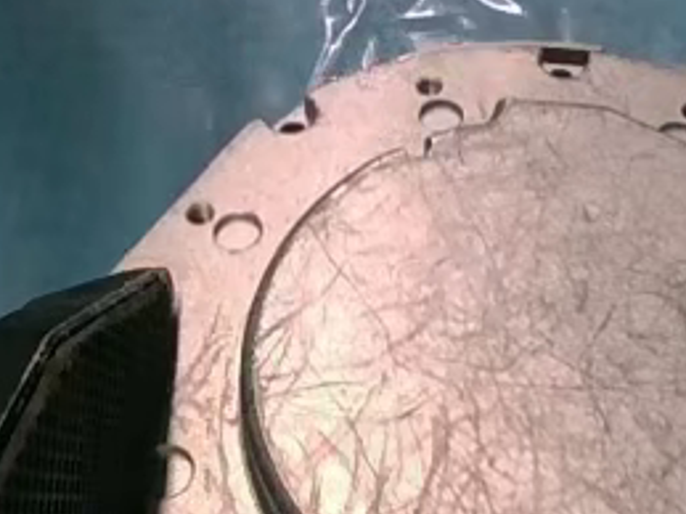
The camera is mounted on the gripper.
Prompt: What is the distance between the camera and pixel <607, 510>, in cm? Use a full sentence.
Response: Pixel <607, 510> has a depth from the camera of 8.1 cm.

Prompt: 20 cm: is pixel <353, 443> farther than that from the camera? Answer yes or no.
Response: no

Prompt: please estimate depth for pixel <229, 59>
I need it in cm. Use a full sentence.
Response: The range from the camera to pixel <229, 59> is 18.7 cm.

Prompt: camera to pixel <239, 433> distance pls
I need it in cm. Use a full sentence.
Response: Relative to the camera, pixel <239, 433> sits at a depth of 9.2 cm.

